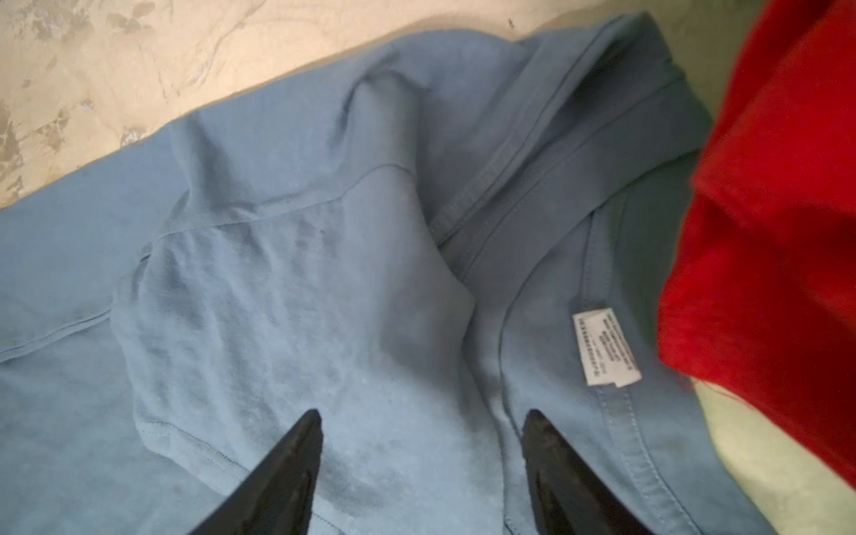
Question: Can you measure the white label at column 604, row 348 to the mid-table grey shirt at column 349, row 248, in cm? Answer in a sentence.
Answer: The white label at column 604, row 348 and the mid-table grey shirt at column 349, row 248 are 12.0cm apart.

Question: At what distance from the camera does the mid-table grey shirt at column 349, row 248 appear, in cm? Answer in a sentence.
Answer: The z-distance from the camera to the mid-table grey shirt at column 349, row 248 is 14.7cm.

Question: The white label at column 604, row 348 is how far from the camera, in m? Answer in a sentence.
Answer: The white label at column 604, row 348 is at a depth of 0.125m.

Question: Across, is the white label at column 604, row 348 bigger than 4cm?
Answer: No.

